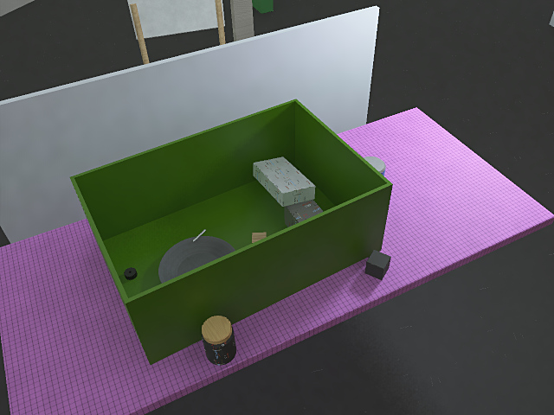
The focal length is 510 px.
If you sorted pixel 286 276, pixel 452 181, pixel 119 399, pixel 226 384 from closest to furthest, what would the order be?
pixel 119 399 → pixel 286 276 → pixel 452 181 → pixel 226 384

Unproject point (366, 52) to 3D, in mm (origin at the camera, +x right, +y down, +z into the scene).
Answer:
(319, -553, 1815)

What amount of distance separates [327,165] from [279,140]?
16.9 cm

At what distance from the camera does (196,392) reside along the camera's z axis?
182.3 cm

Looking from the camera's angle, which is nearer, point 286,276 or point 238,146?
point 286,276

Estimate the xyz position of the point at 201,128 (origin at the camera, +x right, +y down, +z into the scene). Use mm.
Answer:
(-252, -263, 1695)

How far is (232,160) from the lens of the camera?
136.2 cm

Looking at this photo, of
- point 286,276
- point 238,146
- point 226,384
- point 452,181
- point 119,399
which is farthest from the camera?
point 226,384

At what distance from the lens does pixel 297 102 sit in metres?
1.34

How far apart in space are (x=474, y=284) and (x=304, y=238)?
1.34 meters

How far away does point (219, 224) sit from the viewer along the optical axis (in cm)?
133.4

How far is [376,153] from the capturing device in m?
1.53

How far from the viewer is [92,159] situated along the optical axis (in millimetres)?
1581

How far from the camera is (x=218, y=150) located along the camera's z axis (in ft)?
4.32

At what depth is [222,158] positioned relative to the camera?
1.34m

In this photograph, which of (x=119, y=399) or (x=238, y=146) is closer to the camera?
(x=119, y=399)

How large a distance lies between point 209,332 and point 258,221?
0.41m

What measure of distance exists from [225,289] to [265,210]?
1.249 feet

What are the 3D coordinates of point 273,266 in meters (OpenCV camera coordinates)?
(-0.008, 0.124, 1.063)

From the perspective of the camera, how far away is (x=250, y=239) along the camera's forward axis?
129.4 centimetres

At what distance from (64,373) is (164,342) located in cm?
21.9

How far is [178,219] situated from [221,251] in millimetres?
175

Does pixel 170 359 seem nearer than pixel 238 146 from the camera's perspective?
Yes
